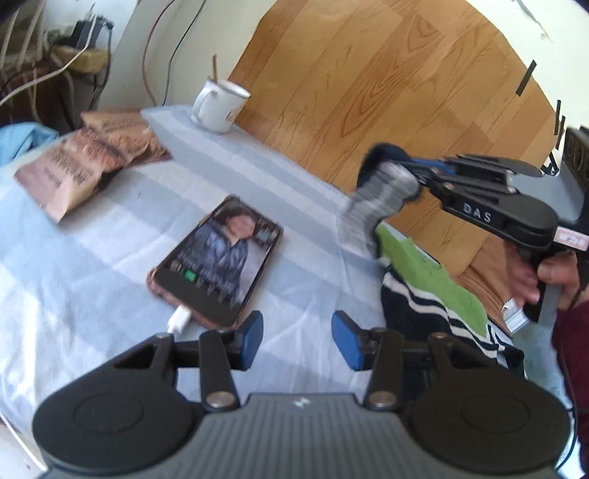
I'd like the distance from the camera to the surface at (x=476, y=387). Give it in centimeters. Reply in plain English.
From the viewpoint of this photo, the surface at (x=476, y=387) is 5.4 cm away.
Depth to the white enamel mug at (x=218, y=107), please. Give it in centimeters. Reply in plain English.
The distance from the camera to the white enamel mug at (x=218, y=107) is 42.0 cm.
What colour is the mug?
The mug is white.
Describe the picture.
A phone, a mug, a crumpled brown packet and some clothing lie on a pale striped sheet by a wooden panel, with a gripper's blue-tipped fingers in front and a hand holding another black device at the right.
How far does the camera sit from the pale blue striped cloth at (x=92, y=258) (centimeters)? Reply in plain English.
The pale blue striped cloth at (x=92, y=258) is at a depth of 17.9 cm.
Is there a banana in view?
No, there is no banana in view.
